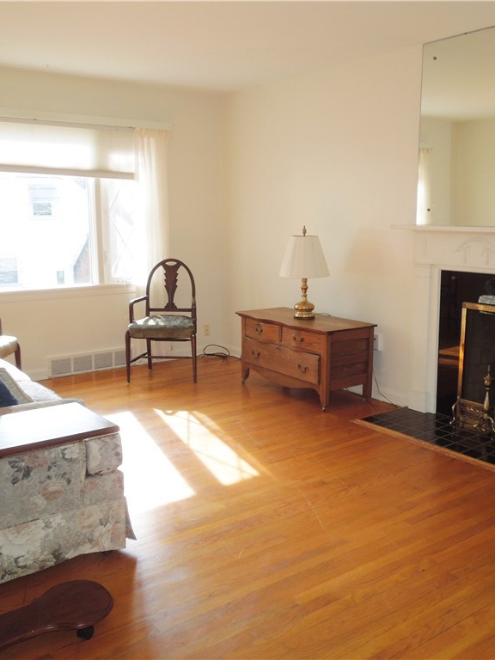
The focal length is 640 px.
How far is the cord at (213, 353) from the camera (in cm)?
597.9
